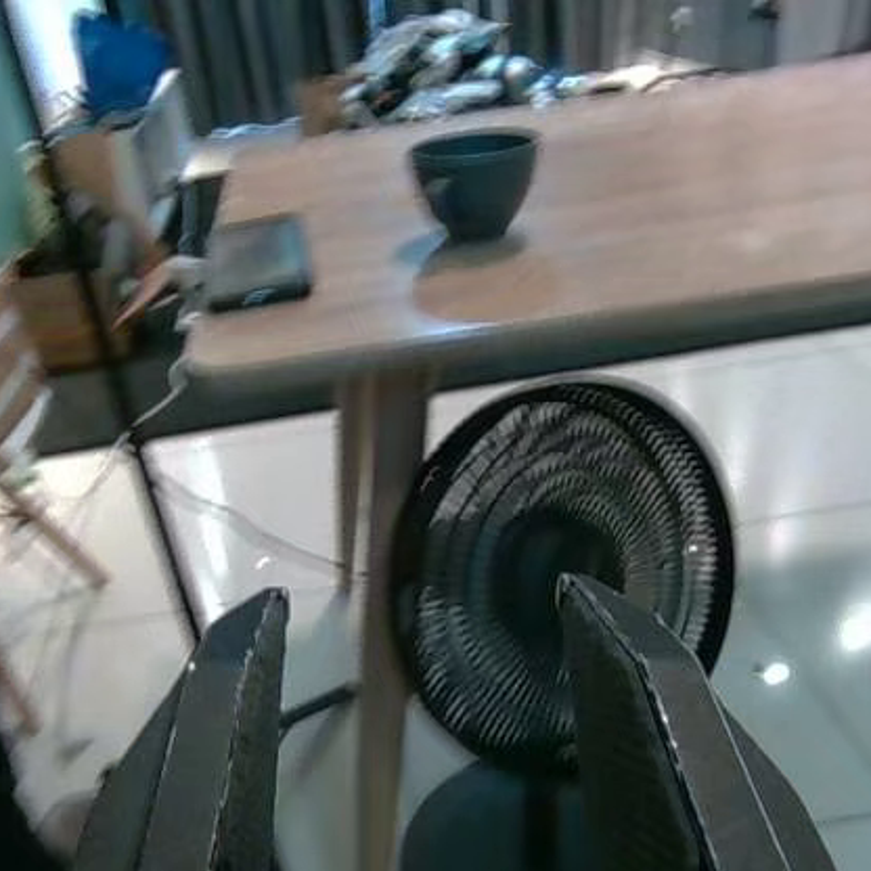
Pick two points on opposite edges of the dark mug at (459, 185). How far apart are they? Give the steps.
Real size ≈ 7.2 cm
Endpoints: (419, 185), (528, 185)
Apparent size = 528 - 419 = 109 px
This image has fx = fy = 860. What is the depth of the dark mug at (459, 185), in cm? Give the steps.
Distance from the camera = focal length × real size / apparent size = 860 × 7.2 / 109 = 56.8 cm
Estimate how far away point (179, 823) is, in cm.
7.0
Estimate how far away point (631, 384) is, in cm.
64.6
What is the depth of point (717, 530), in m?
0.662
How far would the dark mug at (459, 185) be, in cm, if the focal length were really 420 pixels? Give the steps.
Distance from the camera = focal length × real size / apparent size = 420 × 7.2 / 109 = 27.7 cm
